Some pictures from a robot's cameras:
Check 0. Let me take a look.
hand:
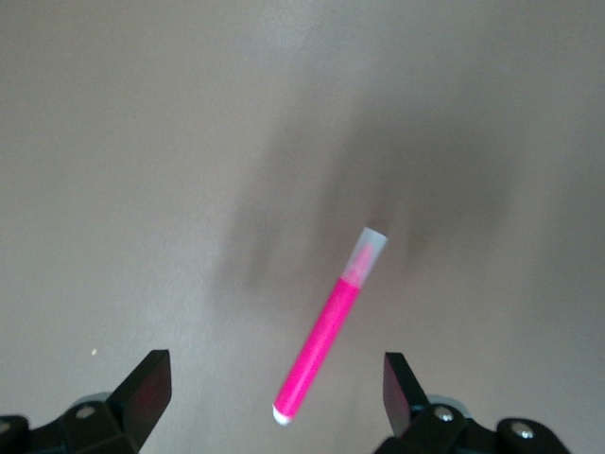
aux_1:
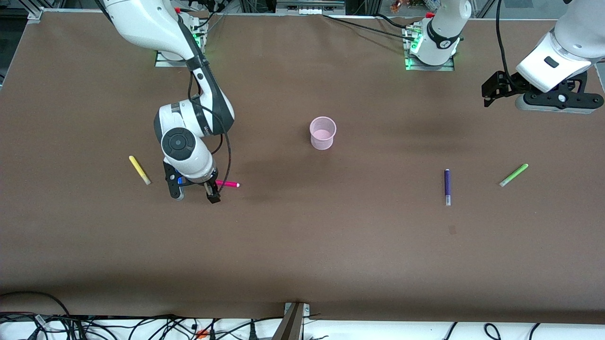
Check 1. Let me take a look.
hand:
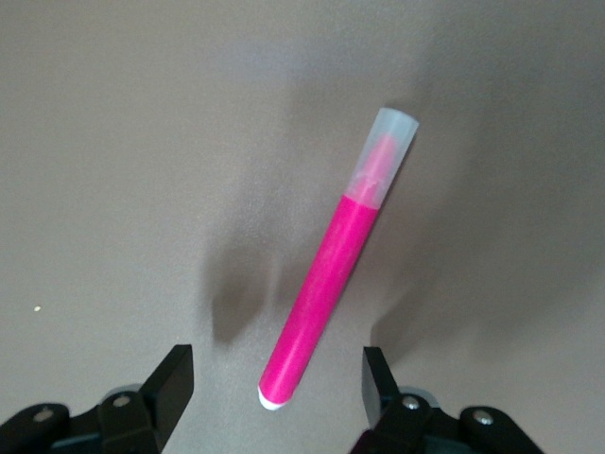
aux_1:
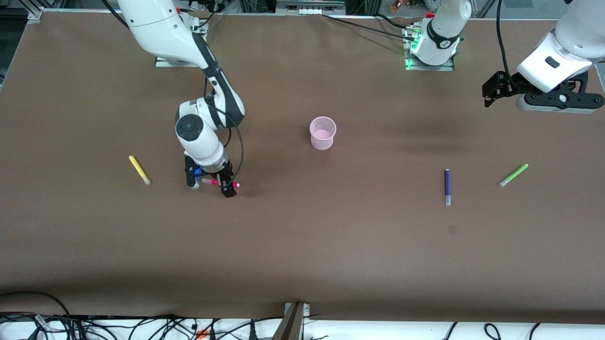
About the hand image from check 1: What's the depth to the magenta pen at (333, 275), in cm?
Maybe 14.7 centimetres.

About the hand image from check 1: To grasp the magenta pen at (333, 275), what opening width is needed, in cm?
roughly 1.6 centimetres

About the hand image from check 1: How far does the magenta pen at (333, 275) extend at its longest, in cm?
13.5 centimetres.

